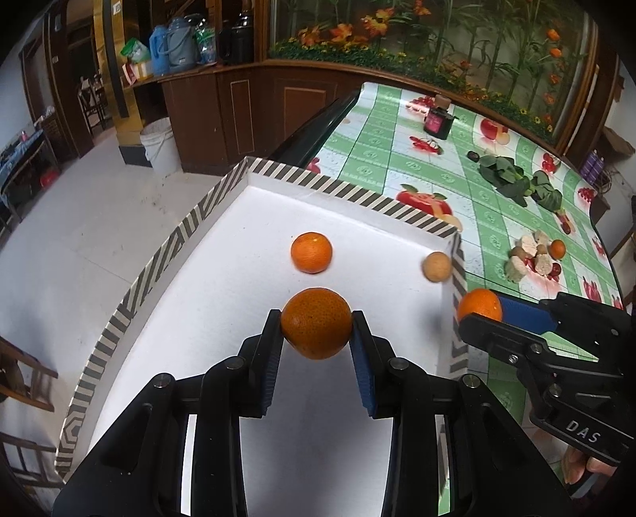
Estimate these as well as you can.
For this photo, is the point at (243,396) or the point at (210,97) closer to the camera? Reply in plain English.
Answer:
From the camera's viewpoint, the closer of the point at (243,396) and the point at (210,97) is the point at (243,396).
For this photo, is the point at (168,129) or the point at (303,449) closer to the camera? Reply in plain English.
Answer:
From the camera's viewpoint, the closer of the point at (168,129) and the point at (303,449) is the point at (303,449).
For this photo, is the point at (408,334) or the point at (474,283) closer to the camera? Reply in plain English.
Answer:
From the camera's viewpoint, the closer of the point at (408,334) and the point at (474,283) is the point at (408,334).
Can you tell how far the point at (181,413) is from the camera (meters)? Reply in plain English.
Answer:
The distance from the camera to the point at (181,413) is 0.060m.
Could you work out the distance between the point at (243,396) and the point at (474,283) (meters)? Reply in plain English.
Answer:
In the real scene, the point at (243,396) and the point at (474,283) are separated by 0.244m, point to point.
how far between the point at (303,449) and the point at (408,334)
Measure in meters. Reply in plain English.
Answer:
From the point at (303,449) to the point at (408,334) it is 0.116m.
Measure the point at (168,129) to the point at (181,413), straight line. Measure in meters. Reply in plain English.
Answer:
The distance of the point at (168,129) from the point at (181,413) is about 1.822m.
